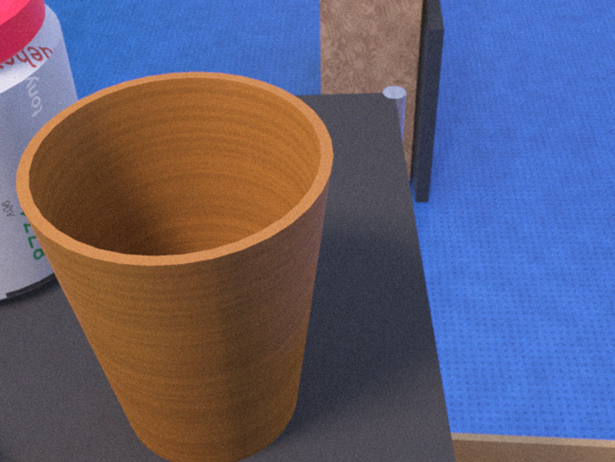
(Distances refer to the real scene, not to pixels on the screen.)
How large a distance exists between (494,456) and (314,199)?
2.173 feet

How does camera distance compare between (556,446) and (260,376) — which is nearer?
(260,376)

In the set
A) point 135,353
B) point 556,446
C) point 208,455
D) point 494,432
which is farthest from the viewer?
point 494,432

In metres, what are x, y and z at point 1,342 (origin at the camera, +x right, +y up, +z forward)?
(-0.106, -0.038, 0.301)

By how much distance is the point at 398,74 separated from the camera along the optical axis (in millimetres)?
2229

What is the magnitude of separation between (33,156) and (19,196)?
0.052 ft

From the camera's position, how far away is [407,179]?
0.362 metres

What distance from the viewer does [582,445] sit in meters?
0.787

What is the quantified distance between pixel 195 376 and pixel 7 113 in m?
0.107

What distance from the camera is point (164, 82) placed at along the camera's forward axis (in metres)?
0.245

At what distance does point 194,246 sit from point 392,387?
7.9 cm

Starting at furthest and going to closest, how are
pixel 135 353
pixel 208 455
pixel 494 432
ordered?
pixel 494 432
pixel 208 455
pixel 135 353

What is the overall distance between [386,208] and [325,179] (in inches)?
5.57

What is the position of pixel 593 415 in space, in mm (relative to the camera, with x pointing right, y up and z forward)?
(618, -398, 1892)

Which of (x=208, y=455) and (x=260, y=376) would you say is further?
(x=208, y=455)

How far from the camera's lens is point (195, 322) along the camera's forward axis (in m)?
0.207

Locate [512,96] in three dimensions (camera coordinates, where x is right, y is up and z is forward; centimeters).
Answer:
(65.8, 43.1, 281.1)

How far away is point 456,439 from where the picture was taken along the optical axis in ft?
2.608

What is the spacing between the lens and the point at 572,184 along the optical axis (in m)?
2.475

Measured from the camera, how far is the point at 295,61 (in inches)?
118.16

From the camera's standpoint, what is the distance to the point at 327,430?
0.271 meters

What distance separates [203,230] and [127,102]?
0.165 ft
